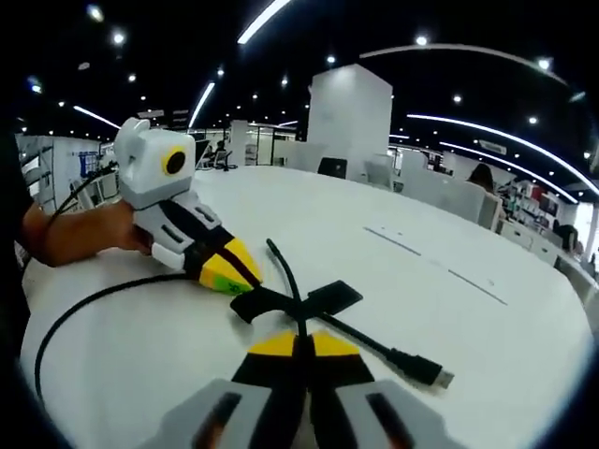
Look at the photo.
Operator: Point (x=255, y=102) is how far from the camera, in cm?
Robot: About 448.2 centimeters from the camera.
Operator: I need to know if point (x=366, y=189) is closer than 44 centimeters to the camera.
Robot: no
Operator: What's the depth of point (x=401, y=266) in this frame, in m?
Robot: It's roughly 0.242 meters from the lens.
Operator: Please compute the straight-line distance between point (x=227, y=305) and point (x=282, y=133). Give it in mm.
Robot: Roughly 6154 millimeters.
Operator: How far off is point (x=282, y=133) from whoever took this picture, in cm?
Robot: It's about 537.8 centimeters away.
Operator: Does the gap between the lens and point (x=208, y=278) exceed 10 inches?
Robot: no
